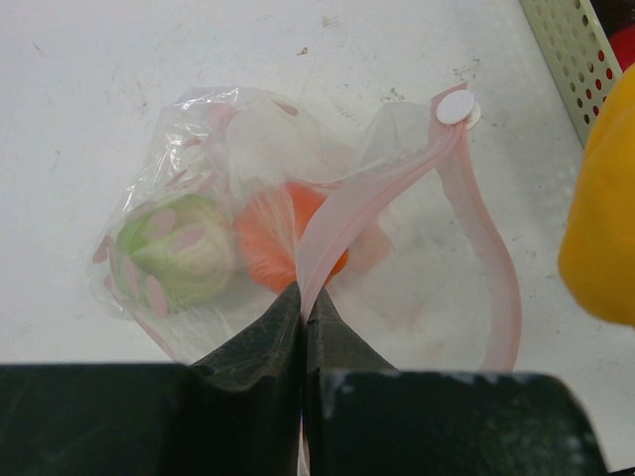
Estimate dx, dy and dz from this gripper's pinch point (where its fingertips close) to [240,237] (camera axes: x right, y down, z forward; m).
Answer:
(-0.051, -0.019, 0.158)

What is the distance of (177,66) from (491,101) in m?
0.30

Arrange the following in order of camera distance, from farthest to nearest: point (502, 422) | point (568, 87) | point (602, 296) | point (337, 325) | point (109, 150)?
point (109, 150) > point (568, 87) > point (602, 296) > point (337, 325) > point (502, 422)

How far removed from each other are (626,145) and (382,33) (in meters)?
0.35

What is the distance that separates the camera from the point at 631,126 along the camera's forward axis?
9.9cm

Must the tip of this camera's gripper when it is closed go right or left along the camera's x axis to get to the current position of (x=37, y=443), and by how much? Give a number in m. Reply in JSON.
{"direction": "left", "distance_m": 0.016}

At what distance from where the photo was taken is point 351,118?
391mm

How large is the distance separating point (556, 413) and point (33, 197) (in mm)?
483

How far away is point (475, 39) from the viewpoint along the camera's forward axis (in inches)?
15.39

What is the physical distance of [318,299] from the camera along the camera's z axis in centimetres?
12.5

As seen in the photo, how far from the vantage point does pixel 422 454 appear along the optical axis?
2.9 centimetres

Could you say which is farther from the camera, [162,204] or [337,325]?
[162,204]

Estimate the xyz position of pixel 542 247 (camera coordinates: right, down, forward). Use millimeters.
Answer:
(188, 8, 355)

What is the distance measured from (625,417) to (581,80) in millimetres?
268

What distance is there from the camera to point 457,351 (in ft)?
1.15

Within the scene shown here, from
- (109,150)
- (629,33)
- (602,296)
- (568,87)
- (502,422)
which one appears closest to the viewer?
(502,422)

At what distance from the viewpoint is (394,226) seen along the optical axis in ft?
1.22

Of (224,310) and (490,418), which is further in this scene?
(224,310)

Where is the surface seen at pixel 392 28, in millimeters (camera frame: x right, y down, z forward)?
(70, -196, 401)

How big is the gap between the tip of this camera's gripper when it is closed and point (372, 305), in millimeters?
223

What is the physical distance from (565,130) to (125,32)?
42.7cm

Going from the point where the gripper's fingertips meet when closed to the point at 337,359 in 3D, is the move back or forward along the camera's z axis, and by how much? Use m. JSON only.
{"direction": "back", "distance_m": 0.068}

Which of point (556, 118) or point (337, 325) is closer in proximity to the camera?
point (337, 325)

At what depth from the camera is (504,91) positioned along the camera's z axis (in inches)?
14.97

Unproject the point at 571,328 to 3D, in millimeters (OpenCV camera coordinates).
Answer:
(206, 74, 342)

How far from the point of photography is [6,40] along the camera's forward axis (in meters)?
0.44

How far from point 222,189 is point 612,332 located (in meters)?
0.34
